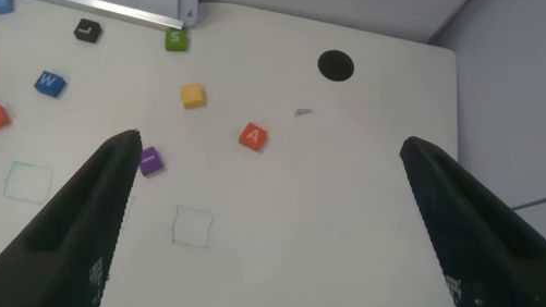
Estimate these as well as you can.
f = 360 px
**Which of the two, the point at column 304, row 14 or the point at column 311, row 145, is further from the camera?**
point at column 304, row 14

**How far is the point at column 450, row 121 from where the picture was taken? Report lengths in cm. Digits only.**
57.6

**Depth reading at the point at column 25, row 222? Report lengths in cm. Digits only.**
42.8

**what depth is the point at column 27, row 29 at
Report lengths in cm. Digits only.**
52.6

